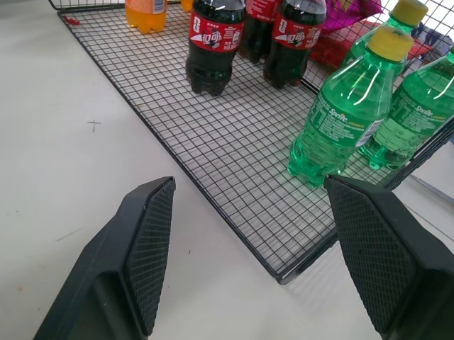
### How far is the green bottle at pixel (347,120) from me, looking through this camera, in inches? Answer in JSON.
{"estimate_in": 9.5}

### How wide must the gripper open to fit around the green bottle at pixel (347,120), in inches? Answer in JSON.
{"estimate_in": 2.4}

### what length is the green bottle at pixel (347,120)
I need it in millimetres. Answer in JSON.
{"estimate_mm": 164}

